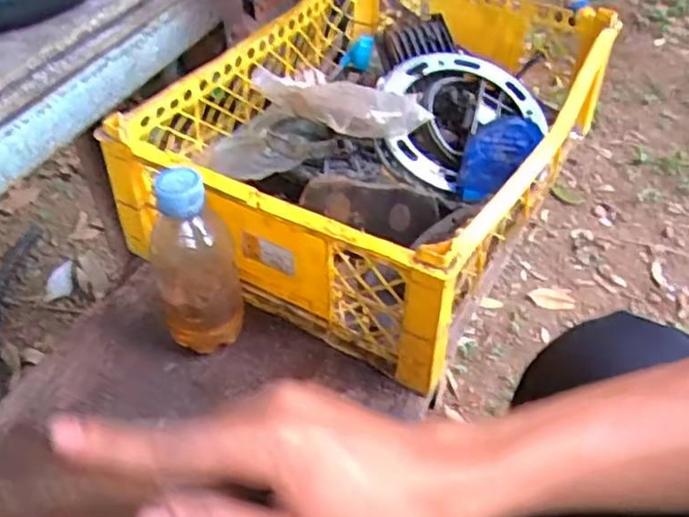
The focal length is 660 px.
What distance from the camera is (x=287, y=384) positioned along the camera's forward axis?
300mm

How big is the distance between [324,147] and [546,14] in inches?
11.06

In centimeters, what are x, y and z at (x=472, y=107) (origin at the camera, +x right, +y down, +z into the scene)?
(13.9, -16.4, 71.5)

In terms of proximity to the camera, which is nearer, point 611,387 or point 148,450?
point 148,450

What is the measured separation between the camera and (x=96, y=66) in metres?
0.53

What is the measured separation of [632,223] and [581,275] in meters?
0.16

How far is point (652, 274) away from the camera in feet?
3.65

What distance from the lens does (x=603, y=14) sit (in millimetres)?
639

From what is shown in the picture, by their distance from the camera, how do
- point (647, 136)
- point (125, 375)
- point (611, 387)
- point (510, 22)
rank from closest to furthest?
point (611, 387) < point (125, 375) < point (510, 22) < point (647, 136)

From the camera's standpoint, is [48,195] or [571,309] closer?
[571,309]

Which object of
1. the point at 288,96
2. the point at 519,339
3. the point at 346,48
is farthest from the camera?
the point at 519,339

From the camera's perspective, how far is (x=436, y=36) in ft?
2.34

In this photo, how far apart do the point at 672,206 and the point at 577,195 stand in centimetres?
16.4

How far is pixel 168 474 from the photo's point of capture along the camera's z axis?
10.30 inches

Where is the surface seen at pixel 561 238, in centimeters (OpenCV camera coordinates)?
(38.9, -3.7, 119.0)

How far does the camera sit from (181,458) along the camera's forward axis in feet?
0.86

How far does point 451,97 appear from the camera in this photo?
2.336 feet

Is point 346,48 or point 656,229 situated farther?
point 656,229

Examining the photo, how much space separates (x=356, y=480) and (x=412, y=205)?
1.078 feet

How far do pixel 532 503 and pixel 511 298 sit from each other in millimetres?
821

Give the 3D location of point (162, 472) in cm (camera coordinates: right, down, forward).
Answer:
(-7.1, 8.4, 26.1)

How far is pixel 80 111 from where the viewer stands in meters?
0.52

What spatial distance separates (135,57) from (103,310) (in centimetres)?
21.7
